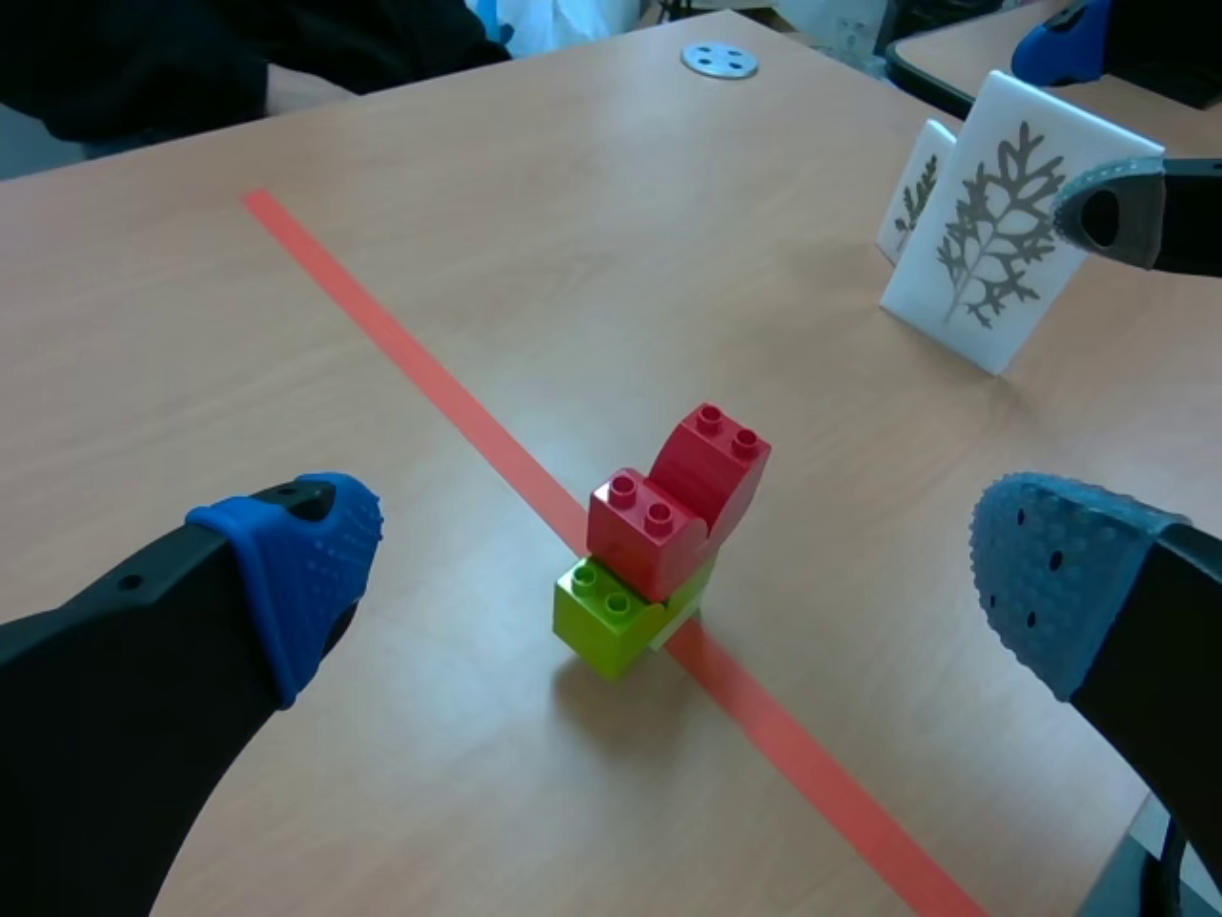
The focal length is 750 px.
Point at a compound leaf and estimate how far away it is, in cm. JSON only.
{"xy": [1003, 251], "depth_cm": 40.0}
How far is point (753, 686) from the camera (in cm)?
30.7
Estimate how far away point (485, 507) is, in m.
0.347
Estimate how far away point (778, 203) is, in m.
0.520
